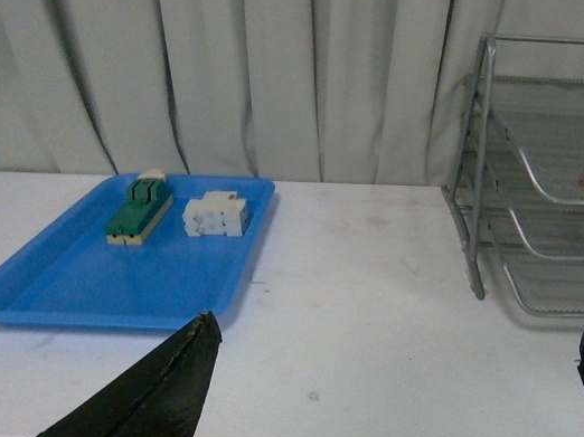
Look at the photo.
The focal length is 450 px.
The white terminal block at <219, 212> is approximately eight centimetres in width.
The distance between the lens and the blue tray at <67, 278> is fifty-two centimetres.
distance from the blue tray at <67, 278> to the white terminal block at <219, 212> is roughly nineteen centimetres
